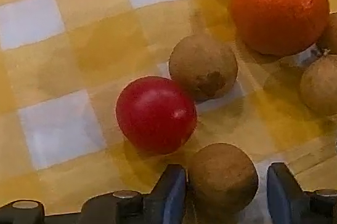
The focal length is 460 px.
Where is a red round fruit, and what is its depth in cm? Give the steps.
Position in the image: (156, 115)
Endpoints: (126, 85), (184, 143)
Size in the image = √((184 − 126)² + (143 − 85)²) = 82 px
Physical size ≈ 3.1 cm
Depth = focal length × physical size ÷ size in the image = 460 × 3.1 ÷ 82 = 17.4 cm
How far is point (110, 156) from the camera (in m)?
0.17
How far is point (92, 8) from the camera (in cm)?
20.8
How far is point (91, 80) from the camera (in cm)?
18.9
